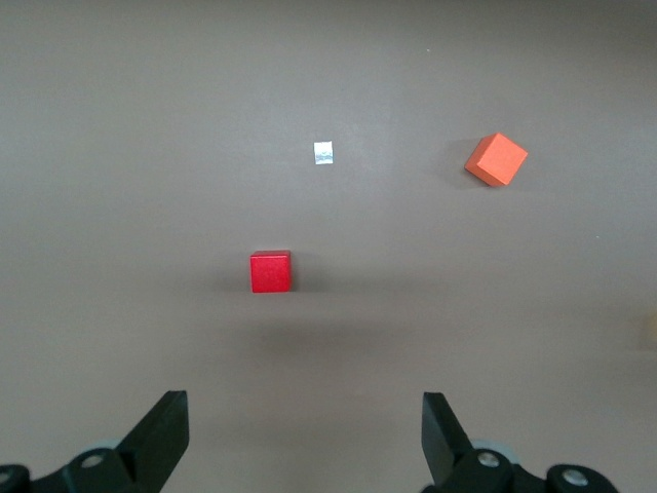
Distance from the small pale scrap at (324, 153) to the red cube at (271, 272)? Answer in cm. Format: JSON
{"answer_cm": 17.8}
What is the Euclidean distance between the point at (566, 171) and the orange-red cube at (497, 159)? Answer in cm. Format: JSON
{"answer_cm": 13.1}
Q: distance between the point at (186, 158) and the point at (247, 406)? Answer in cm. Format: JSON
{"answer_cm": 36.8}
